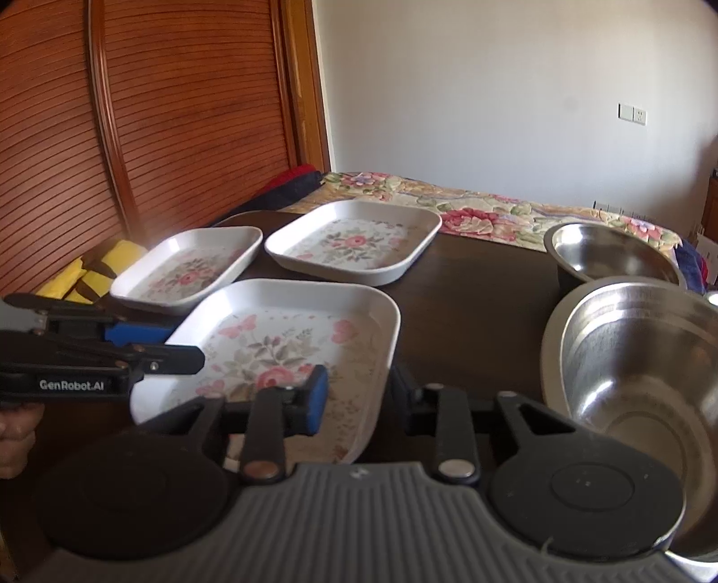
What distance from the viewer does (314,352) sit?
0.187 m

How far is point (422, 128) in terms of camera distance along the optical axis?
1797mm

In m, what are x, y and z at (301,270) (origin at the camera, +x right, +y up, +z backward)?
(-0.052, 0.022, -0.274)

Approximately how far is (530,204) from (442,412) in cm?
123.1

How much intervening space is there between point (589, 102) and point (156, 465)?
6.671 feet

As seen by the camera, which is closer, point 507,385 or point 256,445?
point 256,445

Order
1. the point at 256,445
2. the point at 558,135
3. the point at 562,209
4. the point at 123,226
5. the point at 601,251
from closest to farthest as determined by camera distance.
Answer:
the point at 256,445
the point at 601,251
the point at 123,226
the point at 562,209
the point at 558,135

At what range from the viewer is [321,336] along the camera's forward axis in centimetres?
19.7

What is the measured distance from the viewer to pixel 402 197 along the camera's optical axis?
3.835 feet

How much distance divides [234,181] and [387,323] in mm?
995

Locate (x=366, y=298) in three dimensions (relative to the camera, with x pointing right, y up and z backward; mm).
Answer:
(2, -2, -205)

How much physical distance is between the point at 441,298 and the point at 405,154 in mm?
1949

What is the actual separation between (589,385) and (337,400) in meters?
0.134

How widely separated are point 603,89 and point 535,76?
0.403 metres

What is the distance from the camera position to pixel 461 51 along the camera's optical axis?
141.8cm

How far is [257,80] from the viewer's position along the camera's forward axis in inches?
36.62

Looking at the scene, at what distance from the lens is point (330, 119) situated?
2.036m

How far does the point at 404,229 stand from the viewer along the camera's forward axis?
321 mm

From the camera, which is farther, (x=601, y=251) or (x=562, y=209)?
(x=562, y=209)

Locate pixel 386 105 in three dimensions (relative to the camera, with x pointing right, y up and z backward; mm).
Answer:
(145, 1188, -1812)

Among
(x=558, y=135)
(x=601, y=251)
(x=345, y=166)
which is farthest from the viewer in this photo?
(x=345, y=166)

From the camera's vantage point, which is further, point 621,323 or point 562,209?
point 562,209

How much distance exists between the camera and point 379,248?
0.984ft
